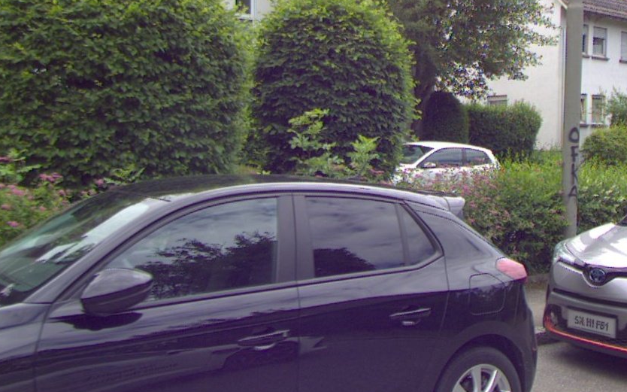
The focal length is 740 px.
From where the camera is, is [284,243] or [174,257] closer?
[284,243]

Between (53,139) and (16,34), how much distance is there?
96 cm

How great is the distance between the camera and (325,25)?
9255 mm

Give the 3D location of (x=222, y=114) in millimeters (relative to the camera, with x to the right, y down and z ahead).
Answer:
(-950, -817, 7773)

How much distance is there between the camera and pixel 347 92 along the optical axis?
367 inches

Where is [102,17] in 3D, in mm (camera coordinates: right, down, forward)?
(-2065, -1679, 7299)

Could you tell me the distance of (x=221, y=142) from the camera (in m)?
7.94

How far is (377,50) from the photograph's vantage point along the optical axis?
9.57 metres

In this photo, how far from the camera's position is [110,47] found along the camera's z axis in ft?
22.5

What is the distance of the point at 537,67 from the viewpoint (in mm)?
30344

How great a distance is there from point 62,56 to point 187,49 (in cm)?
117

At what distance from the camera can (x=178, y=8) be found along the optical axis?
723cm

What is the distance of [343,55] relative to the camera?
9250 millimetres

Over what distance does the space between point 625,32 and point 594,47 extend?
112 inches

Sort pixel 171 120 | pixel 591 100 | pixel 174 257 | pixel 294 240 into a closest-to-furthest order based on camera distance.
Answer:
pixel 294 240 < pixel 174 257 < pixel 171 120 < pixel 591 100

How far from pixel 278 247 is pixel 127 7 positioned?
438 cm

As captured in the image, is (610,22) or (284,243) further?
(610,22)

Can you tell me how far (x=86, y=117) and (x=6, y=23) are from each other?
113 cm

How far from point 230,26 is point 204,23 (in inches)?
14.6

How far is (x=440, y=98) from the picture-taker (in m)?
23.1

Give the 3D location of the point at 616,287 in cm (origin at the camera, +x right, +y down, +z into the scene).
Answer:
(226, 65, 545)

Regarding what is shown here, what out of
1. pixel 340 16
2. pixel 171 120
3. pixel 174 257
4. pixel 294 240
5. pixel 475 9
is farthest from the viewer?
pixel 475 9

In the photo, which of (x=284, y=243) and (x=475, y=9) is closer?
(x=284, y=243)
